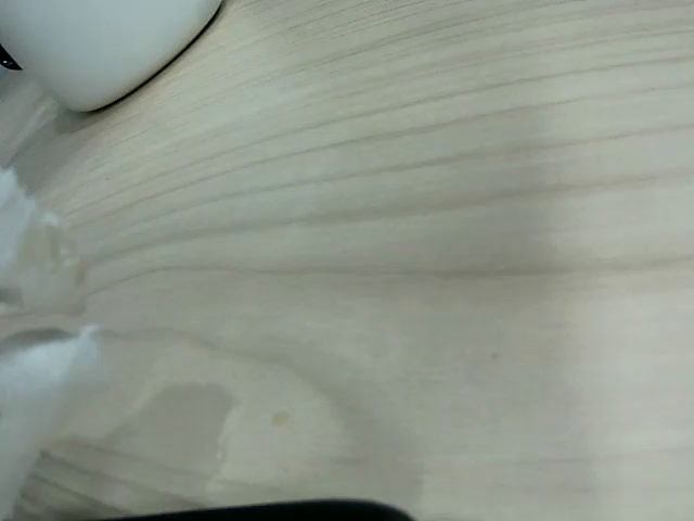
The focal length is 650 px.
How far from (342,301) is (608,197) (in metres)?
0.040

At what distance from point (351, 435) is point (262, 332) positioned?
25mm

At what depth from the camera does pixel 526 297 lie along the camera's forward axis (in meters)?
0.077

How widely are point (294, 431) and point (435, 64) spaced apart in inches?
2.88

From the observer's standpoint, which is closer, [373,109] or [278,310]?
[278,310]

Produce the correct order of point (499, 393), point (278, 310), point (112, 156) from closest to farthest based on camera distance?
point (499, 393) → point (278, 310) → point (112, 156)

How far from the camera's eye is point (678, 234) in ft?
0.234

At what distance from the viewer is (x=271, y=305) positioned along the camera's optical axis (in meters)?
0.097

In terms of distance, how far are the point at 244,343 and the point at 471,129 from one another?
0.048 metres

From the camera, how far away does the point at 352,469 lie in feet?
0.241

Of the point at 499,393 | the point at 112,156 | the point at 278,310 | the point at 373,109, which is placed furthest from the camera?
the point at 112,156

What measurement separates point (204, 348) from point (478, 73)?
66 millimetres

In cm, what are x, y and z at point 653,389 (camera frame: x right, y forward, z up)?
(2.9, 6.2, -1.2)

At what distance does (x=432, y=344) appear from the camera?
7.9 centimetres

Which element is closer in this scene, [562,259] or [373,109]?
[562,259]

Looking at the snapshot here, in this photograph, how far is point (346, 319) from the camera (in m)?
0.088

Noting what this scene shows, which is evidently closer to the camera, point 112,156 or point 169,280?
point 169,280

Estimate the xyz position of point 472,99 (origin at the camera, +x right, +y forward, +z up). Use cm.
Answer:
(1.6, 10.5, 3.0)

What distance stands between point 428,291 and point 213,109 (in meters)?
0.091

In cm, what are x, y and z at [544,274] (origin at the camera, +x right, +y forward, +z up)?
(2.1, 7.8, 0.0)

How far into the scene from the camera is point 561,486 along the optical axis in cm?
6.1

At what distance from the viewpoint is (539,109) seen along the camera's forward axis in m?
0.096

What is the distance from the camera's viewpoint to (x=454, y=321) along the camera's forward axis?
80 millimetres
